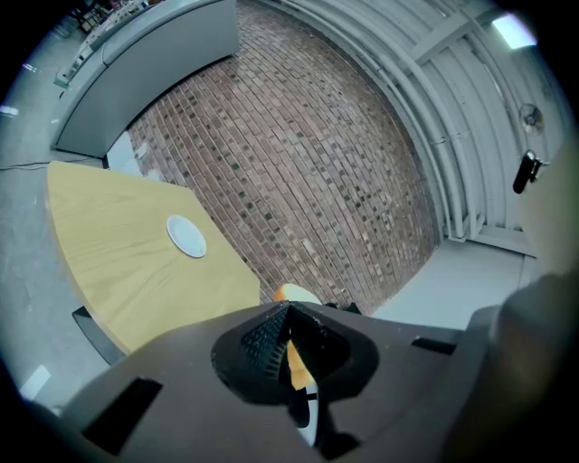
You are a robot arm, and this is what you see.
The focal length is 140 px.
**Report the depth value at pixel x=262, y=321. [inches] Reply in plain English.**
Roughly 2.8 inches from the viewpoint.

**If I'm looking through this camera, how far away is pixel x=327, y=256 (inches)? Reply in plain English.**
Close to 39.4 inches.

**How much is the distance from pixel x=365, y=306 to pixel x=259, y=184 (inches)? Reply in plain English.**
The distance is about 57.1 inches.

